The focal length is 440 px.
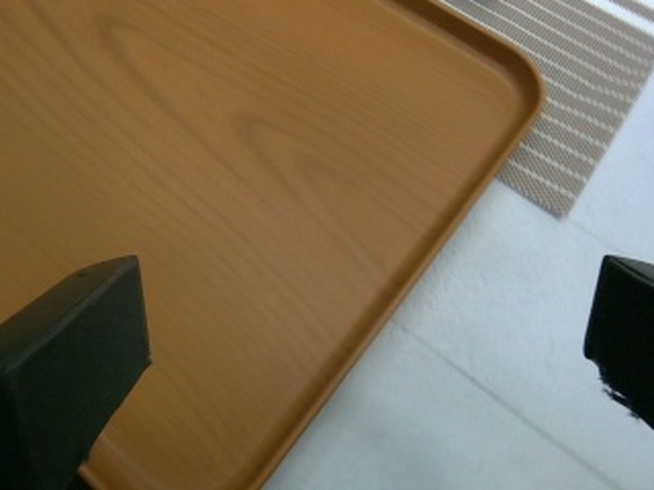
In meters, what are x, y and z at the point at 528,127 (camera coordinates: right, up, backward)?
(0.095, 0.056, -0.210)

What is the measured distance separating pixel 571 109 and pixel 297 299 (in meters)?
0.179

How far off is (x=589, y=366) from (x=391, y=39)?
0.608 feet

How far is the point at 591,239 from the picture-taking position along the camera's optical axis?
0.673 feet

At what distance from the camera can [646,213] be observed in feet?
0.702

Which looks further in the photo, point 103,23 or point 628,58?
point 628,58

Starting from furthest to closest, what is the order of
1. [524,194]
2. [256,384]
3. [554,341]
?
[524,194], [554,341], [256,384]

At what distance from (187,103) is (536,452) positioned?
21.2cm

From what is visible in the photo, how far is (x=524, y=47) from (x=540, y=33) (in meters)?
0.017

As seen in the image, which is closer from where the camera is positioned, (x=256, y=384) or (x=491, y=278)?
(x=256, y=384)

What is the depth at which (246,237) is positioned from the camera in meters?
0.188

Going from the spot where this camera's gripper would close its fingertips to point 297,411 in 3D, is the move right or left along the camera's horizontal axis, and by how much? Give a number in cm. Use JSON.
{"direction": "left", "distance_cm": 1.9}

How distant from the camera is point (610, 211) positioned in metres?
0.212

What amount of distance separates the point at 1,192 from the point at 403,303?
17.9 cm

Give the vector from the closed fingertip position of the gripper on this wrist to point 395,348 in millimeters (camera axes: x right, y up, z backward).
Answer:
(19, -33, -65)

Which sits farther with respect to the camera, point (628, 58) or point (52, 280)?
point (628, 58)

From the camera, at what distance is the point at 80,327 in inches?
2.62

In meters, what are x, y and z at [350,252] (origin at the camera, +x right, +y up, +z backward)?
(0.010, -0.003, -0.188)

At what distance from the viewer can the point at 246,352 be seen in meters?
0.169

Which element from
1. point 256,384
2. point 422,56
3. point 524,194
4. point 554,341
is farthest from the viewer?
point 422,56

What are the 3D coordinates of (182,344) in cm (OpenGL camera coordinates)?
(-5.5, -3.8, -16.9)

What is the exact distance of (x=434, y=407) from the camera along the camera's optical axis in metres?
0.169

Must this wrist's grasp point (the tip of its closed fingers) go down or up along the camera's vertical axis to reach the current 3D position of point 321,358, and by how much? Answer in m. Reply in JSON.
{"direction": "down", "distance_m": 0.035}

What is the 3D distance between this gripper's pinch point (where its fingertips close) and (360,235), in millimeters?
80

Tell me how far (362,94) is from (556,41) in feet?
0.413

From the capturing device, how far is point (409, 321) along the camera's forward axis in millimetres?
182

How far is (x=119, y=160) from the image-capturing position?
0.199 meters
